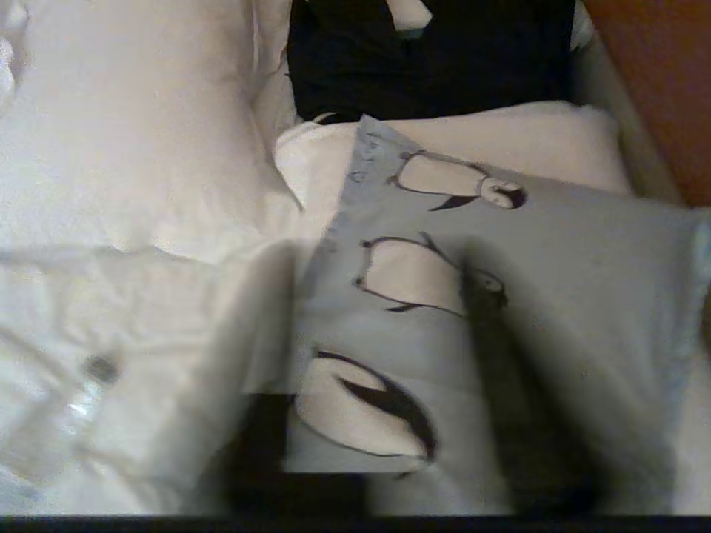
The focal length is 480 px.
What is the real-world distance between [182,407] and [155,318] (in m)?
0.129

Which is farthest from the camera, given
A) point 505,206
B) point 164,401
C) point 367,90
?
point 367,90

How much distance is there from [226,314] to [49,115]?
33.8cm

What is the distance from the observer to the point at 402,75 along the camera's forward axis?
779 millimetres

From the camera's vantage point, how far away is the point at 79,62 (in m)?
0.624

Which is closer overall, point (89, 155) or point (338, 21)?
point (89, 155)

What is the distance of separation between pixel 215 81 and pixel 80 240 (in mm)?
290

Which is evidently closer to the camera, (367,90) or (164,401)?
(164,401)

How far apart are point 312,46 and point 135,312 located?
0.508 metres

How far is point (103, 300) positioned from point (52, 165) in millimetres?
183

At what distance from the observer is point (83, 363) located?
59.3 centimetres

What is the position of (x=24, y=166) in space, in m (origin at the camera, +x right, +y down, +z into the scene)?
(-0.418, -0.126, 0.599)

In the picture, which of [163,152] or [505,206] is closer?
[505,206]

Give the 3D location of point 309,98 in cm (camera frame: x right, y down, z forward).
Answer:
(-7.3, -26.8, 76.7)

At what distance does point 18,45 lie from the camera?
63.6cm

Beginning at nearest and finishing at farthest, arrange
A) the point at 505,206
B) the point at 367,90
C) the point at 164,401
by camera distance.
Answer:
1. the point at 505,206
2. the point at 164,401
3. the point at 367,90

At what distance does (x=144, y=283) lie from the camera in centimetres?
65.5

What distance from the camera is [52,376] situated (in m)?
0.584

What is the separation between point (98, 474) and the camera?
20.97 inches

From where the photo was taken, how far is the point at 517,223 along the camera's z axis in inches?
17.17

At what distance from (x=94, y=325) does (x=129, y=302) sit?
0.051 metres

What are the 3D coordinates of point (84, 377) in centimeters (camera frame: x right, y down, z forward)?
(-33.4, 13.8, 58.4)

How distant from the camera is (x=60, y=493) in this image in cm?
52.1
